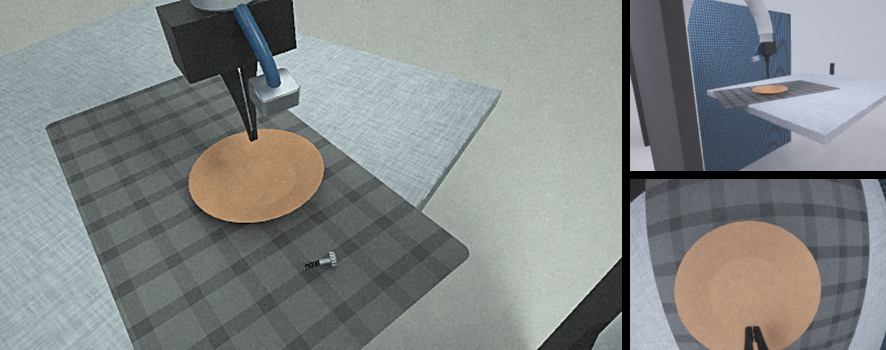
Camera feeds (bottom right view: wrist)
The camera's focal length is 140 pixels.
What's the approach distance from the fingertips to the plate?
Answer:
75 millimetres
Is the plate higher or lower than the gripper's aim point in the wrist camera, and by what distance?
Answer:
9 millimetres up
